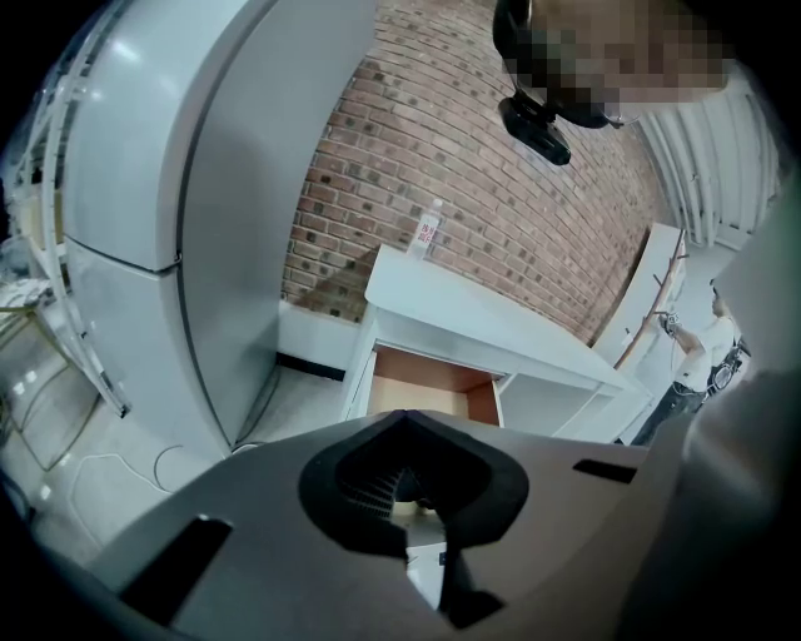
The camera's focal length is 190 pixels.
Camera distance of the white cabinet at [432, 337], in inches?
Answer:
11.4
